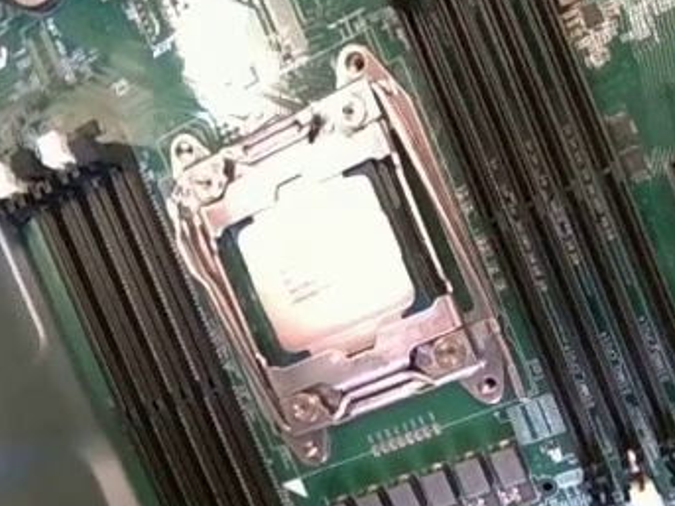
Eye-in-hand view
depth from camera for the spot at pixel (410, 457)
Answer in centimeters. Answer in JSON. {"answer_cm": 21.5}
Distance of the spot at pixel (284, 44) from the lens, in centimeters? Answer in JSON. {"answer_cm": 22.2}
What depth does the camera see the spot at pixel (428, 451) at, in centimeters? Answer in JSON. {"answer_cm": 21.3}
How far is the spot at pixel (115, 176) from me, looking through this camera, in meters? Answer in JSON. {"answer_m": 0.237}
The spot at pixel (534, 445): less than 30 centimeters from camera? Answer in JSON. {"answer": true}
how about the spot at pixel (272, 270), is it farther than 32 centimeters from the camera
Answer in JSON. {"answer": false}
